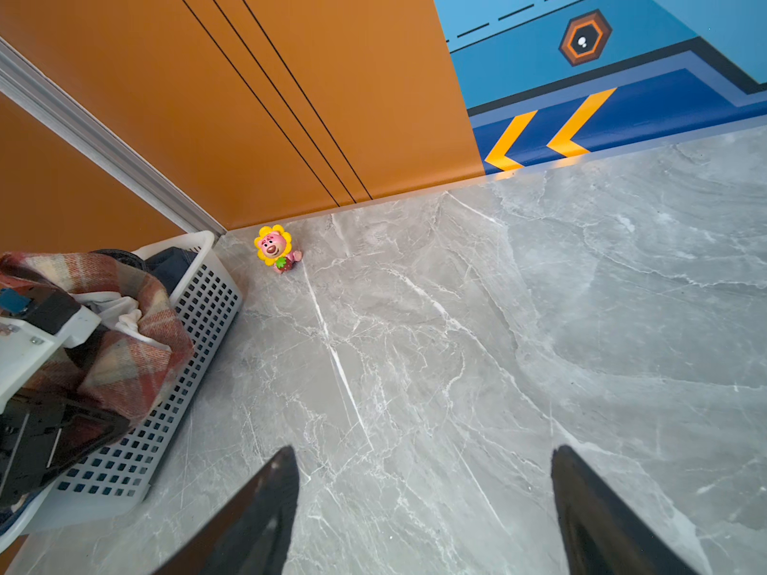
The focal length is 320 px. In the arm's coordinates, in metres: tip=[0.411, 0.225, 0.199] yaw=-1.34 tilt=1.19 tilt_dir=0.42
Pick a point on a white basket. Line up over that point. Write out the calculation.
White basket: at (104, 486)
Spot straight below the gripper: (528, 516)
Gap right in the picture ~ -0.407 m
Gap up in the picture ~ 0.033 m
Picture right, in the arm's axes = (cos(yaw), sin(yaw)) = (cos(-1.34), sin(-1.34)) = (0.229, -0.973)
Picture up, in the arm's axes = (-sin(yaw), cos(yaw)) = (0.973, 0.229)
Move = gap right * picture right + gap up * picture up = -0.407 * (0.229, -0.973) + 0.033 * (0.973, 0.229) = (-0.061, 0.404) m
Target = tip + move = (0.411, 0.225) + (-0.061, 0.404) = (0.350, 0.629) m
Distance to move = sqrt((-0.061)**2 + 0.404**2) = 0.409 m
Lined up before moving (within 0.02 m)? 0.409 >= 0.02, so no
